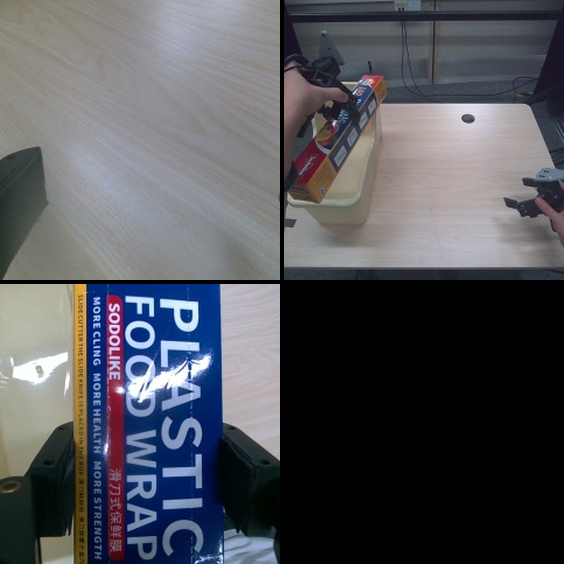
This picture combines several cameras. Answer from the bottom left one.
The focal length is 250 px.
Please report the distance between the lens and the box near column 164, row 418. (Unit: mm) ~90 millimeters
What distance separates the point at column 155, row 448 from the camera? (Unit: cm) ~8.9 centimeters
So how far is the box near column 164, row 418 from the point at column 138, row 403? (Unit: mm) ~11 millimeters
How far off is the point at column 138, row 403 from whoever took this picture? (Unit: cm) ~8.9 centimeters
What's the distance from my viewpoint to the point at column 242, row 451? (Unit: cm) ~8.3 centimeters
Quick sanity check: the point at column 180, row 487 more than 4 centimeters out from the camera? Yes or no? yes
